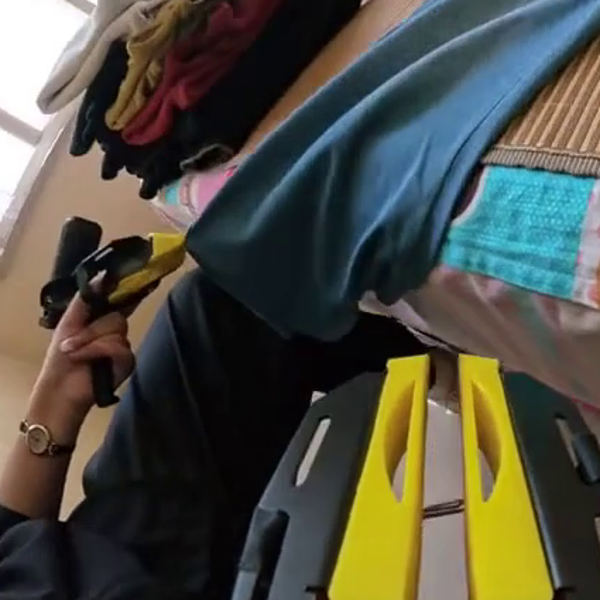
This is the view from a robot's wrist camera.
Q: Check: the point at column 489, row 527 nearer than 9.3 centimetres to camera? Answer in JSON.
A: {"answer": true}
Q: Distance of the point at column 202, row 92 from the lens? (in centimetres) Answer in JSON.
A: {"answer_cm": 54.3}
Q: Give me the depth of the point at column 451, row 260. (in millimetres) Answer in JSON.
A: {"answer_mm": 240}
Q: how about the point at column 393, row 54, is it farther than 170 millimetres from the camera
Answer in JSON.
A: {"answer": true}
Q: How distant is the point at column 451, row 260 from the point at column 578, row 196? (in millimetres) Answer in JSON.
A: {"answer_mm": 91}
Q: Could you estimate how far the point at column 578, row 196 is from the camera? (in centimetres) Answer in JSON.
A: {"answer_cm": 16.4}
